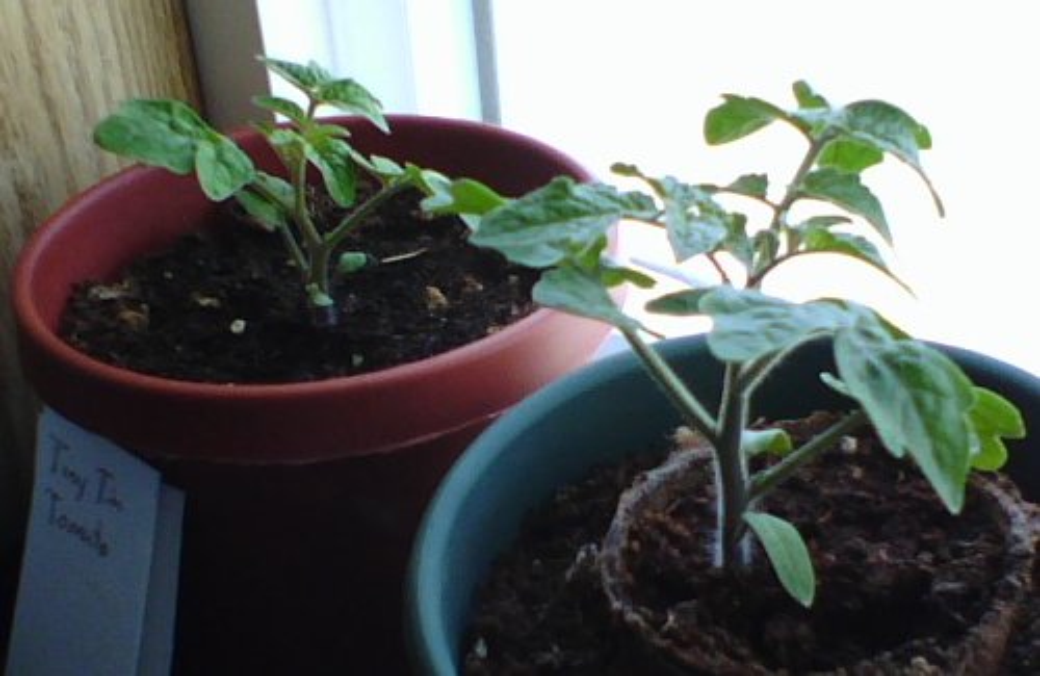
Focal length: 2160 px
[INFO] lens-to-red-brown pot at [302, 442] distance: 51 cm
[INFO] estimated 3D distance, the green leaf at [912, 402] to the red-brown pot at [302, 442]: 17 cm
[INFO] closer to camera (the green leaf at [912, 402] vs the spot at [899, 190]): the green leaf at [912, 402]
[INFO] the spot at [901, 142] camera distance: 44 cm
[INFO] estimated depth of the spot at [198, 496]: 53 cm
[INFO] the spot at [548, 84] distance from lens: 64 cm
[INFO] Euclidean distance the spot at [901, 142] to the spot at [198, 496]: 20 cm
